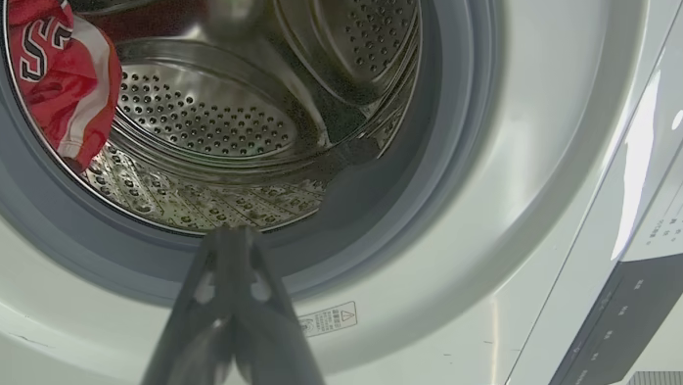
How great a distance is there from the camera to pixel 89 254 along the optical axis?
1.089 feet

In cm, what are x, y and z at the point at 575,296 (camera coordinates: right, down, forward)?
(16.8, 7.6, 38.7)

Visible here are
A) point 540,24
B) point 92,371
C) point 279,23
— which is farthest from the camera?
point 279,23

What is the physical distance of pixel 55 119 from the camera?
40.7 cm

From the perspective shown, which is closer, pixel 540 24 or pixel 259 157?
pixel 540 24

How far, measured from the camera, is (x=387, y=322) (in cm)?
39.5

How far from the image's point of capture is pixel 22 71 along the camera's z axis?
372 millimetres

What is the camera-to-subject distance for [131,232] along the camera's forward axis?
38.6 centimetres

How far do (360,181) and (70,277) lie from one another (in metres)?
0.24

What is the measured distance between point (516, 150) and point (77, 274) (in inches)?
12.56

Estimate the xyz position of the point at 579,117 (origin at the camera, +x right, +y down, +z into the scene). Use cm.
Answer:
(13.8, -4.4, 31.7)

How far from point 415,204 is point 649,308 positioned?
0.22 m

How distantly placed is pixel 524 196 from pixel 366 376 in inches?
7.34

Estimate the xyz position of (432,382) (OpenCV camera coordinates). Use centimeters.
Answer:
(7.4, 15.8, 41.5)

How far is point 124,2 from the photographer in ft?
1.94

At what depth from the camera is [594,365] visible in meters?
0.44

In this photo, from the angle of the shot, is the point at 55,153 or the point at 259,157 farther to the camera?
the point at 259,157

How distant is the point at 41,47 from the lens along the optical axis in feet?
1.23

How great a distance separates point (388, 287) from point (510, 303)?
0.09 metres

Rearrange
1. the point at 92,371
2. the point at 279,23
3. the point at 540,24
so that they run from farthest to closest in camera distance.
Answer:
the point at 279,23, the point at 92,371, the point at 540,24

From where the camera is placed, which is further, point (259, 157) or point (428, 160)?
point (259, 157)

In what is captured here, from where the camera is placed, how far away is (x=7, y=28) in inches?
12.73

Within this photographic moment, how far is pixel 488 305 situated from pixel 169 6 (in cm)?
51.3
